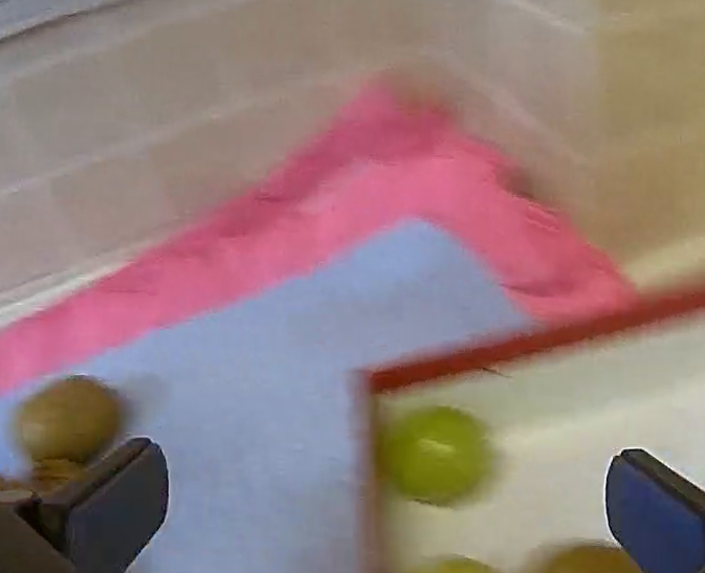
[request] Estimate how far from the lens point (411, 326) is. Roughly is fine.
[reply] ~19 inches
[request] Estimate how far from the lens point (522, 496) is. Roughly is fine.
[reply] ~14 inches
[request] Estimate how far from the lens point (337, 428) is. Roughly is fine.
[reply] ~17 inches
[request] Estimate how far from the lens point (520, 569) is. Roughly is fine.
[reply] ~13 inches
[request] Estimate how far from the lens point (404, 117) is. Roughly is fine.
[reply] ~21 inches
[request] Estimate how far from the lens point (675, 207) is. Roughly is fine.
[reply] ~17 inches
